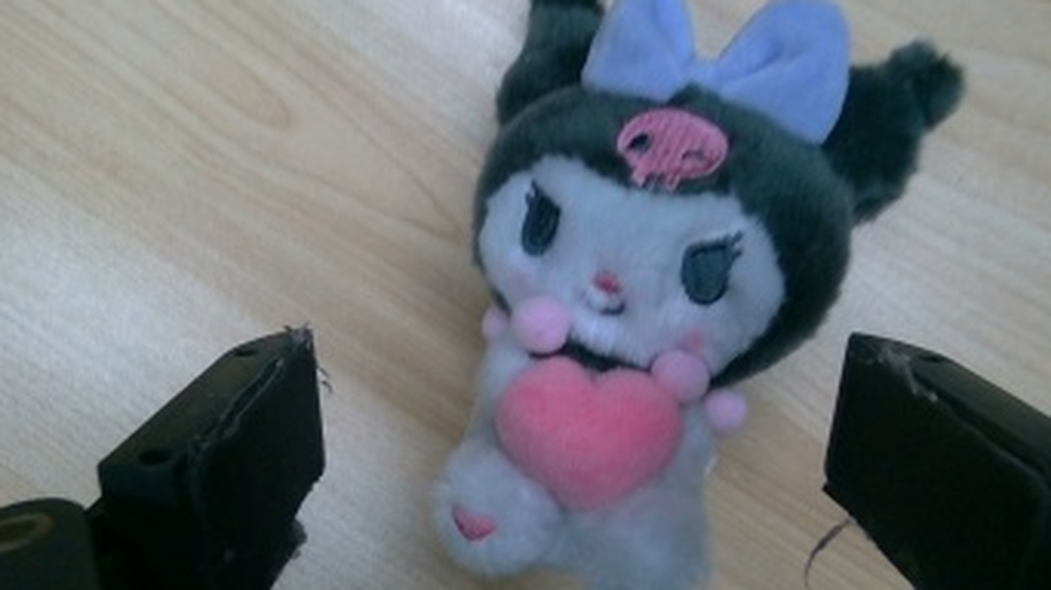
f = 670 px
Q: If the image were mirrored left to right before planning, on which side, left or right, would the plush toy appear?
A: left
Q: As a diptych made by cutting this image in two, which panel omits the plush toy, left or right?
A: left
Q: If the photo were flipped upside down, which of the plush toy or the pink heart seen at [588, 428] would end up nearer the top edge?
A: the pink heart
